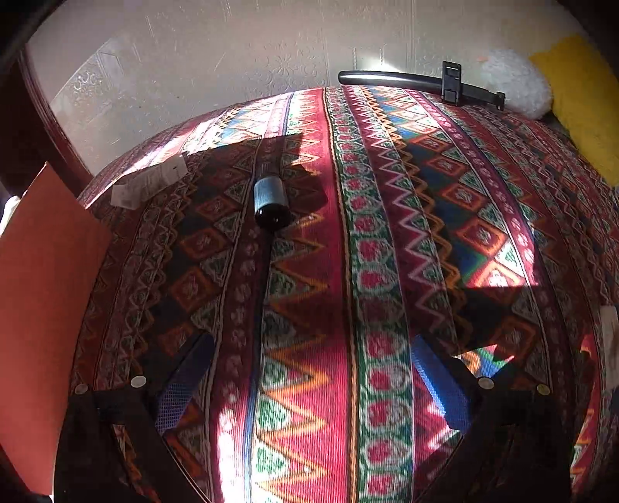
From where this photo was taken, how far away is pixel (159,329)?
I'd estimate 13.3 cm.
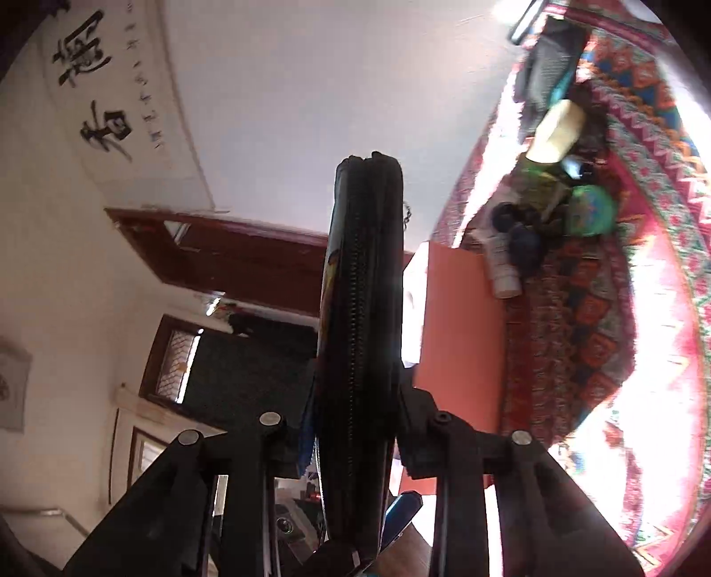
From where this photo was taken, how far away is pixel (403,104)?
I'd estimate 56.8 cm.
